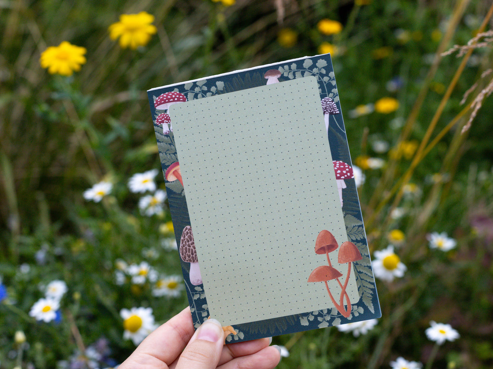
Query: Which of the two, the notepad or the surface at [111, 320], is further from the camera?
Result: The surface at [111, 320]
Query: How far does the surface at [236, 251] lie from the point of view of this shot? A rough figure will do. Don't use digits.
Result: Thirty-three centimetres
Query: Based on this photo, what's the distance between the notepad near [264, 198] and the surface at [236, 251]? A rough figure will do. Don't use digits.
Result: Three centimetres
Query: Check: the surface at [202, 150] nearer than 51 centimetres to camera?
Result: Yes
